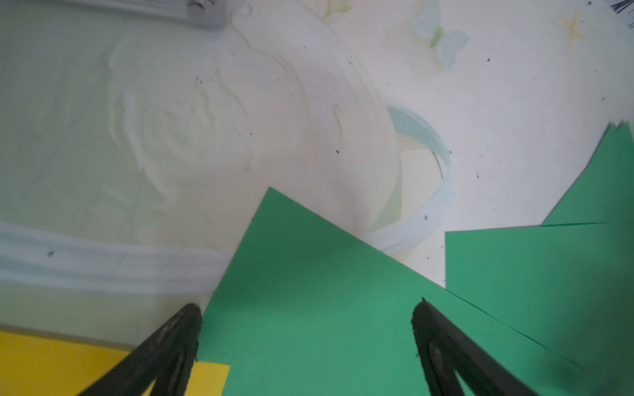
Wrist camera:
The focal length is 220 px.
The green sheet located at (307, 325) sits 11.1 centimeters from the camera.
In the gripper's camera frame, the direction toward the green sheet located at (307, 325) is down.
